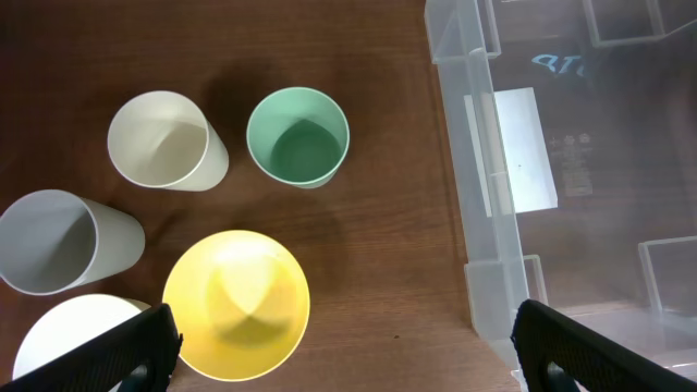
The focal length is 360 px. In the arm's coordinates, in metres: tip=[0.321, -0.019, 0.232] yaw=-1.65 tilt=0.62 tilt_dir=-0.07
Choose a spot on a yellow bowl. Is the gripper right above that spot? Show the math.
Yellow bowl: at (235, 289)
Spot straight below the gripper: (349, 275)
Error right in the image ≈ -0.107 m
Error up in the image ≈ -0.014 m
Image right, in the arm's axes = (cos(yaw), sin(yaw)) = (cos(-1.65), sin(-1.65)) = (-0.079, -0.997)
Image up, in the arm's axes = (-sin(yaw), cos(yaw)) = (0.997, -0.079)
Move = error right × image right + error up × image up = -0.107 × (-0.079, -0.997) + (-0.014) × (0.997, -0.079) = (-0.006, 0.108) m
Target = tip + move = (0.321, -0.019) + (-0.006, 0.108) = (0.315, 0.089) m
Length of the move = √((-0.006)² + 0.108²) = 0.108 m
Lined up (within 0.02 m)? 0.108 ≥ 0.02, so no
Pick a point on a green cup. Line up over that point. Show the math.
Green cup: at (298, 124)
Spot straight below the gripper: (349, 275)
Error right in the image ≈ -0.049 m
Error up in the image ≈ 0.140 m
Image right, in the arm's axes = (cos(yaw), sin(yaw)) = (cos(-1.65), sin(-1.65)) = (-0.079, -0.997)
Image up, in the arm's axes = (-sin(yaw), cos(yaw)) = (0.997, -0.079)
Move = error right × image right + error up × image up = -0.049 × (-0.079, -0.997) + 0.140 × (0.997, -0.079) = (0.143, 0.038) m
Target = tip + move = (0.321, -0.019) + (0.143, 0.038) = (0.464, 0.019) m
Length of the move = √(0.143² + 0.038²) = 0.148 m
Lined up before the move (within 0.02 m)? 0.148 ≥ 0.02, so no
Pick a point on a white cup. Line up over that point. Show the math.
White cup: at (71, 240)
Spot straight below the gripper: (349, 275)
Error right in the image ≈ -0.251 m
Error up in the image ≈ 0.030 m
Image right, in the arm's axes = (cos(yaw), sin(yaw)) = (cos(-1.65), sin(-1.65)) = (-0.079, -0.997)
Image up, in the arm's axes = (-sin(yaw), cos(yaw)) = (0.997, -0.079)
Move = error right × image right + error up × image up = -0.251 × (-0.079, -0.997) + 0.030 × (0.997, -0.079) = (0.050, 0.248) m
Target = tip + move = (0.321, -0.019) + (0.050, 0.248) = (0.371, 0.229) m
Length of the move = √(0.050² + 0.248²) = 0.253 m
Lined up before the move (within 0.02 m)? 0.253 ≥ 0.02, so no
